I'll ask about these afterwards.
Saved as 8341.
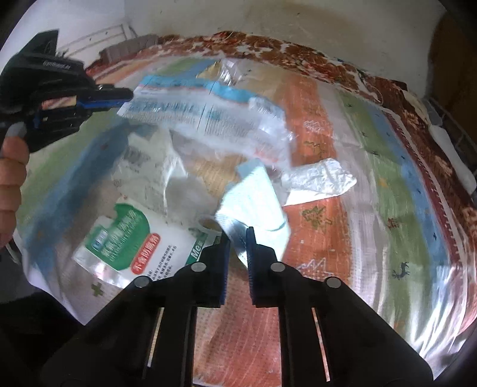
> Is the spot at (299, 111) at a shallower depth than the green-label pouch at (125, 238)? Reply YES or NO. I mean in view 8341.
NO.
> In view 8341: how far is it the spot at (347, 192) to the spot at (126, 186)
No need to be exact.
Estimated: 27 centimetres.
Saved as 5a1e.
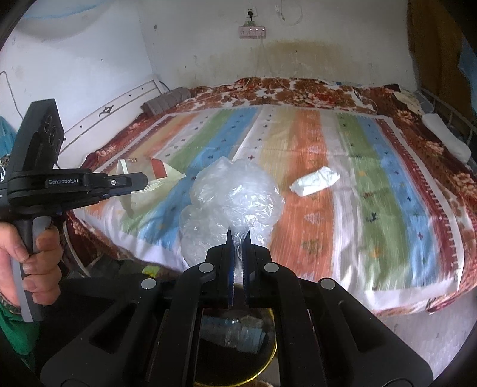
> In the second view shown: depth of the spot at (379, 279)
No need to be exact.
That's 23 centimetres.
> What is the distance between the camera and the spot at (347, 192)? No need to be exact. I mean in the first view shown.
That's 23 centimetres.
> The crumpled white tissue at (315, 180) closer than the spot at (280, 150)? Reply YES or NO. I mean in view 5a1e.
YES.
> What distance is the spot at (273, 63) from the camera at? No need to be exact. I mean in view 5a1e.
The depth is 103 centimetres.
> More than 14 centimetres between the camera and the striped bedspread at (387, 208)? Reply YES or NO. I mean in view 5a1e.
YES.
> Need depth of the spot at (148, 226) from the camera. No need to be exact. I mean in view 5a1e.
That's 42 centimetres.
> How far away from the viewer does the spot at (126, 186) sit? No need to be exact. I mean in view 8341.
The camera is 15 centimetres from the spot at (126, 186).
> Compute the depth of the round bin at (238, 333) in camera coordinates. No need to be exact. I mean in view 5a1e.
Estimated at 40 centimetres.
